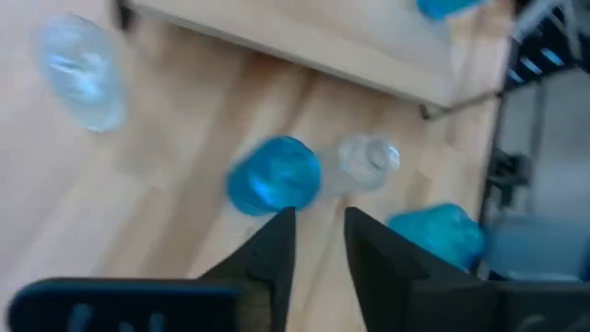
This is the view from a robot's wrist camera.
Sideways move to line up with the blue vase at column 274, row 175, please. Use metres. Answer: Left by 0.028 m.
Which way should I jog the tool to line it up with the little open at column 367, row 161, left or right? Answer: Right.
How far must the end effector move forward until its tips are level with the little open at column 367, row 161? Use metres. Answer: 0.158 m.
